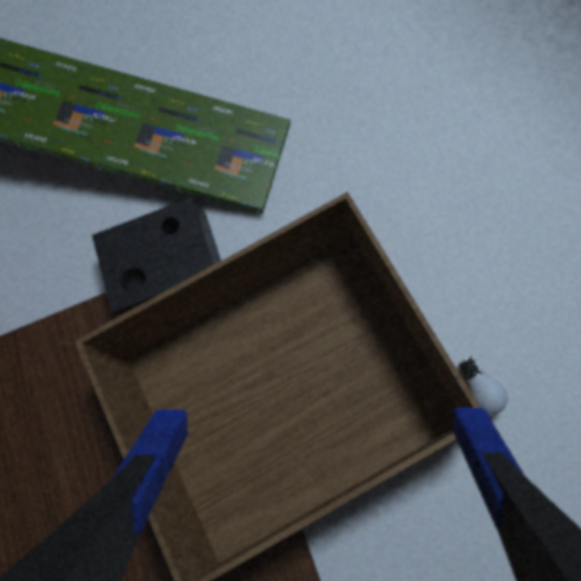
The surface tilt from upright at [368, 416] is 90°.
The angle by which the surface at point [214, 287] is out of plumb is 0°.
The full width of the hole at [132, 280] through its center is 0.6 inches.
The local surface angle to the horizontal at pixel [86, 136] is 10°.
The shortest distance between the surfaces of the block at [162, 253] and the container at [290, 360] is 0.3 inches.
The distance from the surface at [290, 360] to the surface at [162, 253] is 4.1 inches.
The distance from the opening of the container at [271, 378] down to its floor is 2.3 inches.
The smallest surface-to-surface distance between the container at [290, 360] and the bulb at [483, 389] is 0.2 inches.
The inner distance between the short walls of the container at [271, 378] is 6.5 inches.
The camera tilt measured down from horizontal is 72°.
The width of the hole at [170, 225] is 0.5 inches.
